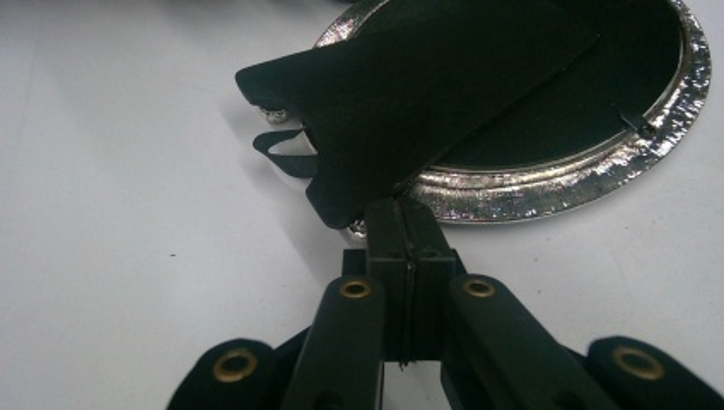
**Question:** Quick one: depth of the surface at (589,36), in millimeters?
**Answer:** 132 millimeters

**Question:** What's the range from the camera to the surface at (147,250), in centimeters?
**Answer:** 11.1 centimeters

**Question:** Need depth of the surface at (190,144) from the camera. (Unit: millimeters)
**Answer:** 130 millimeters

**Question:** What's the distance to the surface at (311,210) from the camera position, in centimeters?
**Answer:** 11.9 centimeters

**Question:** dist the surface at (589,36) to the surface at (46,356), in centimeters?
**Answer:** 19.6 centimeters

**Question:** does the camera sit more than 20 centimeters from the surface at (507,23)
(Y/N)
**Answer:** N

